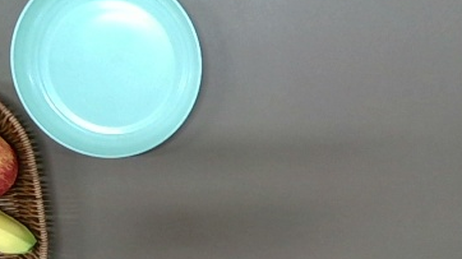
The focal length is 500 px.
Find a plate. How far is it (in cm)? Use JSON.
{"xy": [105, 49], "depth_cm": 52.9}
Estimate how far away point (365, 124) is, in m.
0.555
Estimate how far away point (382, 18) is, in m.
0.532
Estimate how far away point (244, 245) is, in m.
0.583
